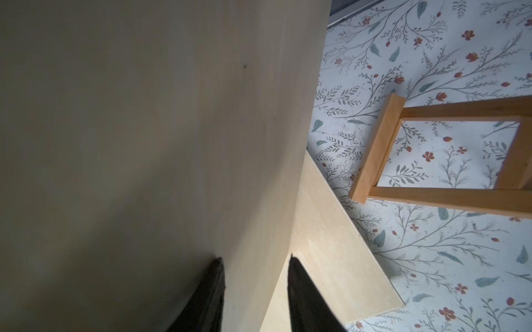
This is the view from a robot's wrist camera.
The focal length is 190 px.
The pale wooden board seen at (327,244): left or right of the hand?
Options: left | right
right

What is the depth gap between the gripper fingertips and the pale wooden board seen at (327,244), along the approach direction only?
Options: 9.8 cm | 19.0 cm | 37.0 cm
19.0 cm

